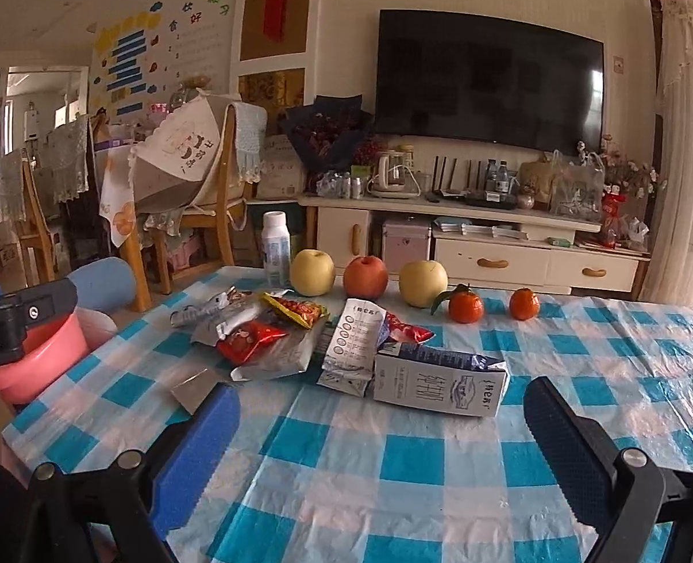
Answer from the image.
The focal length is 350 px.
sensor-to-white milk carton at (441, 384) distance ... 32.4 cm
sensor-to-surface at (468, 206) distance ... 152.7 cm
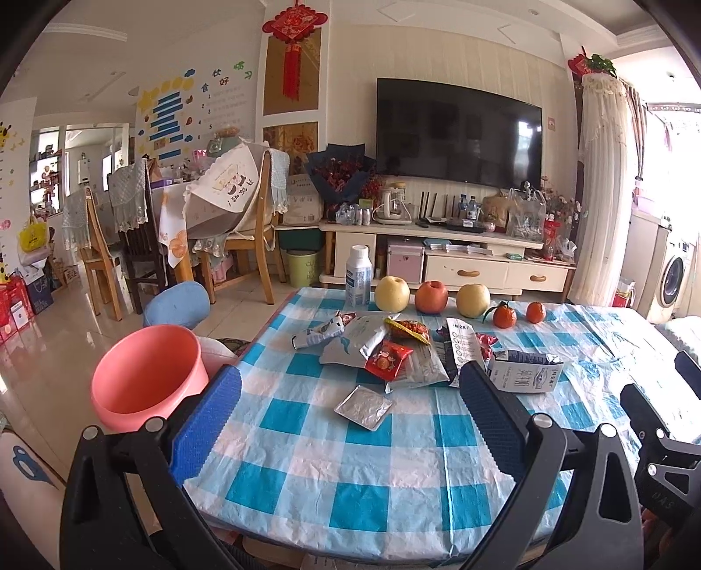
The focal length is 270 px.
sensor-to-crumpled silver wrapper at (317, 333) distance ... 46.6 cm
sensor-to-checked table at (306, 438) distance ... 29.8 cm
